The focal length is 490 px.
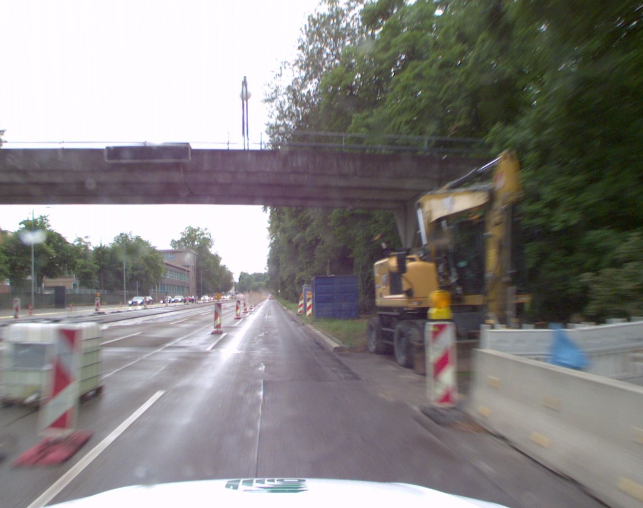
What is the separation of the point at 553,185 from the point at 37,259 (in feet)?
171

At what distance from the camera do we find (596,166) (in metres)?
14.1

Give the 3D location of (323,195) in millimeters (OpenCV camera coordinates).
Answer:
(-52, -1831, 16177)

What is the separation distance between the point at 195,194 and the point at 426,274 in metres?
8.52

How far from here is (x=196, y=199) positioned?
1651 centimetres

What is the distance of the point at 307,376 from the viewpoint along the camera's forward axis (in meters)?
9.50

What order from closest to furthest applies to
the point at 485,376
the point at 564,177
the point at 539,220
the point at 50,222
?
the point at 485,376 < the point at 539,220 < the point at 564,177 < the point at 50,222

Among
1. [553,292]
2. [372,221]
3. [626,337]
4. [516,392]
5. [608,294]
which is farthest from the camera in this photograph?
[372,221]

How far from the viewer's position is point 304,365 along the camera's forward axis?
10.9m

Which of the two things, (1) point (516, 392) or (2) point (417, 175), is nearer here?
(1) point (516, 392)

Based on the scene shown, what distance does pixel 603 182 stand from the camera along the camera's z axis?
13.6 metres

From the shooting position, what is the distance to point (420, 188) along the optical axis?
611 inches

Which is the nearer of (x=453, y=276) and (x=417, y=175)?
(x=453, y=276)

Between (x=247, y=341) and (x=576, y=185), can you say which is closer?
(x=576, y=185)

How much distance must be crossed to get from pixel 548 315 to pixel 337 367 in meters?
7.66

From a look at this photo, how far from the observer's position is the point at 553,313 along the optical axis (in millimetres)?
16161

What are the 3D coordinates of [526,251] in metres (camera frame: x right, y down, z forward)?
(5.17, -0.01, 13.64)

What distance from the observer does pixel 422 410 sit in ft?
21.0

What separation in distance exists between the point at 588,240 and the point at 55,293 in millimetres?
55085

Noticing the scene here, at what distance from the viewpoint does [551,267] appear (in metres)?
13.6

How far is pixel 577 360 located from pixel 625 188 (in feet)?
29.1

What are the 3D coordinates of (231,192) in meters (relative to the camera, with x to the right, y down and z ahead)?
(-2.99, -1.93, 15.83)

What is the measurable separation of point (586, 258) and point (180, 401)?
1092cm
